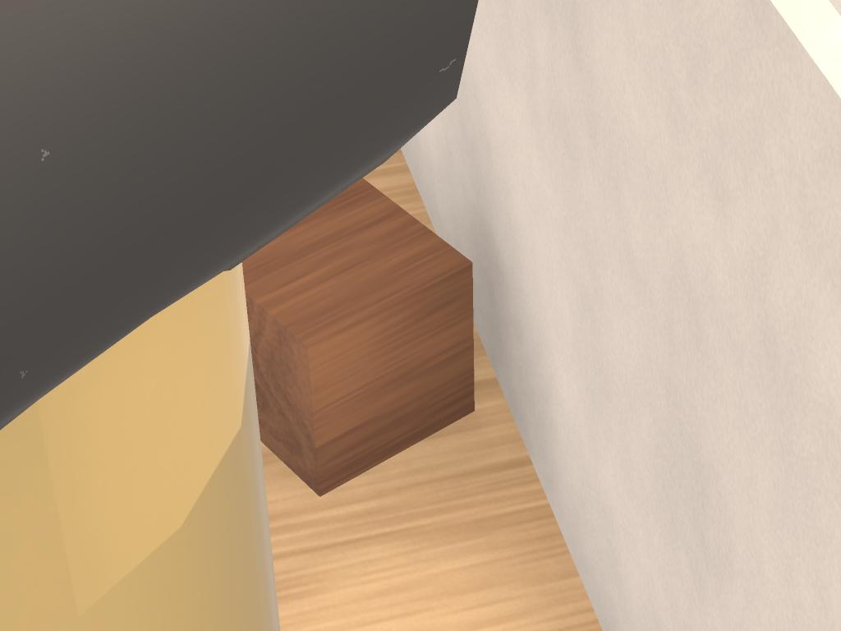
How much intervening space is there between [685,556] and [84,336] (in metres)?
0.16

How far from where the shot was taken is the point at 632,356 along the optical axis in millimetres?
346

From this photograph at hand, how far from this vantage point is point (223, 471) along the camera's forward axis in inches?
9.54

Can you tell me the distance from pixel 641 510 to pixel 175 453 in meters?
0.14

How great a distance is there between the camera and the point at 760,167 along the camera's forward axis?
269 millimetres

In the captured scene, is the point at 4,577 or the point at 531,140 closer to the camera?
the point at 4,577

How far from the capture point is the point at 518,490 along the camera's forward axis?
1.417ft

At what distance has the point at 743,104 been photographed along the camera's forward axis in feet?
0.89

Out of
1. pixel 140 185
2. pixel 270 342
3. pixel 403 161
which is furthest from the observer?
pixel 403 161

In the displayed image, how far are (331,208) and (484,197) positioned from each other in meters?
0.03

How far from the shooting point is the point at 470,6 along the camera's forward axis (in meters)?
0.22

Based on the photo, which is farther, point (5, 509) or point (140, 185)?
point (5, 509)

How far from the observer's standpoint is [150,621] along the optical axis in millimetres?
241

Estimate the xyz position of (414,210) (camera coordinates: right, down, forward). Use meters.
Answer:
(-0.001, -0.025, 0.505)

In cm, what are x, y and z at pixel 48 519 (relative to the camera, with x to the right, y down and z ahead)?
(-4.0, 2.2, 22.3)

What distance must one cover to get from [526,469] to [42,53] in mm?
267

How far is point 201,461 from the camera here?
0.775 feet

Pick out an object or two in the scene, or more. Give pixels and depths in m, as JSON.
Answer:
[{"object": "cube", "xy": [357, 337], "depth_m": 0.413}]
